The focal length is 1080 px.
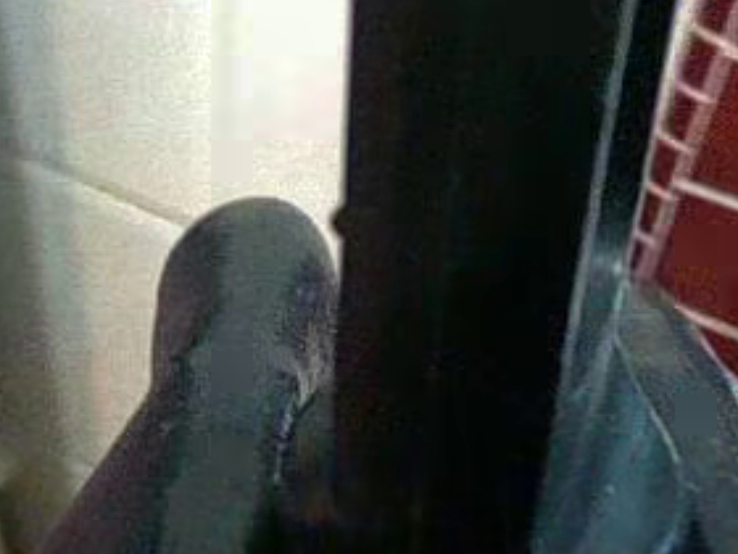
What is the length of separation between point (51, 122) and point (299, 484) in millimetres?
466

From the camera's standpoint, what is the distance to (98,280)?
549 millimetres

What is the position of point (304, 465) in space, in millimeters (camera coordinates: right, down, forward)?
(-4, 11, 60)

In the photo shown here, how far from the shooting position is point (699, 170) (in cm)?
34.3

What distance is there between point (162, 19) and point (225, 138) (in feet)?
0.181

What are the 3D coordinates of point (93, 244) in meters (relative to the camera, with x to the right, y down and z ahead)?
(-0.138, -0.016, 0.534)

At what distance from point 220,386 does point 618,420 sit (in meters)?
0.025

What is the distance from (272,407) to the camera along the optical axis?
0.067 m

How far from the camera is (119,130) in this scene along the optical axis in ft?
1.565

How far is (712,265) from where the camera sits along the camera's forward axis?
14.06 inches

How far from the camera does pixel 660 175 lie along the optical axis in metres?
0.353

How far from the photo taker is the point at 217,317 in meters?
0.078

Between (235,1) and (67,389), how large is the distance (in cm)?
30.5

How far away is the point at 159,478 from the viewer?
0.205 ft

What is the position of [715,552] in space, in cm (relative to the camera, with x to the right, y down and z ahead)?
(1.9, 1.5, 6.0)

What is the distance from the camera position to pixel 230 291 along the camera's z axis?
8.2 centimetres
